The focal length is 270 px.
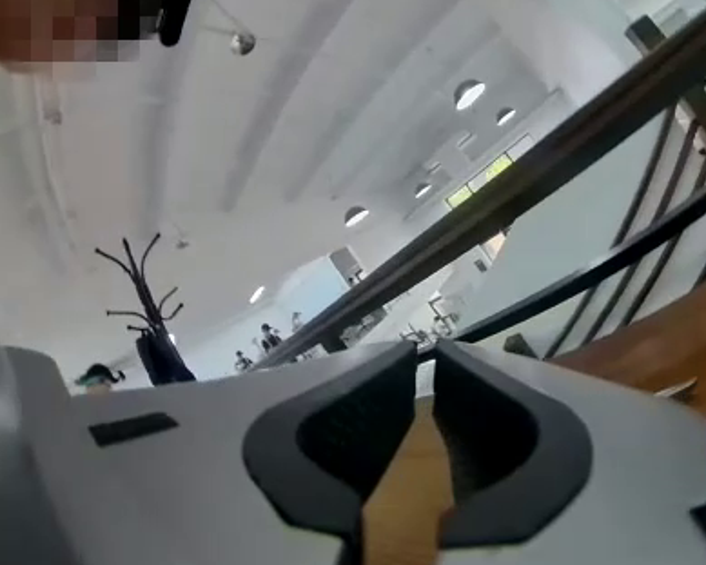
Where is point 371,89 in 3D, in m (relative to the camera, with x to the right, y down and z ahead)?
(0.150, -3.074, 3.784)

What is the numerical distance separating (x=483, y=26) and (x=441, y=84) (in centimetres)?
137.4

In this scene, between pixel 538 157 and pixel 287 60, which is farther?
pixel 287 60

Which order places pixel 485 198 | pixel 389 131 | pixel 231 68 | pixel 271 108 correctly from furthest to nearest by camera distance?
pixel 389 131 → pixel 271 108 → pixel 231 68 → pixel 485 198

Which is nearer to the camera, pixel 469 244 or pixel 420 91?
pixel 469 244

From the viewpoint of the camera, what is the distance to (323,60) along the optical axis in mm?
2894

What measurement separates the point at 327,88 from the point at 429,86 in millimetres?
2097

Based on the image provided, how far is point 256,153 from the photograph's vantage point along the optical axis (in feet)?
13.51

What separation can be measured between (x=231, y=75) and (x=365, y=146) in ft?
10.54

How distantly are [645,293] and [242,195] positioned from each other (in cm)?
585.0

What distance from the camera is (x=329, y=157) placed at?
16.779ft

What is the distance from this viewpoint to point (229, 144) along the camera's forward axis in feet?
11.89

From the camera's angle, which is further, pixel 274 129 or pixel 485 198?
pixel 274 129

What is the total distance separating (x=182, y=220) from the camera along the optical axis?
4538mm

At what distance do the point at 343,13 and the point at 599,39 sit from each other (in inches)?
110.64

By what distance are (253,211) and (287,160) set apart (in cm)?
138.7

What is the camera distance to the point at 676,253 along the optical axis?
43.52 inches

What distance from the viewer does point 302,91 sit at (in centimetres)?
329.1

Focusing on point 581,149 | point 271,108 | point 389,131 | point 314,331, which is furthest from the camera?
point 389,131

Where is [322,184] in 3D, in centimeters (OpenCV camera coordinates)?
(-72.7, -206.9, 580.2)

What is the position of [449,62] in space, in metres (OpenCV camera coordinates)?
(1.538, -3.874, 3.661)

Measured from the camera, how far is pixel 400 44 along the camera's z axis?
9.947 ft

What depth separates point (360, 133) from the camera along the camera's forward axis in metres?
4.75
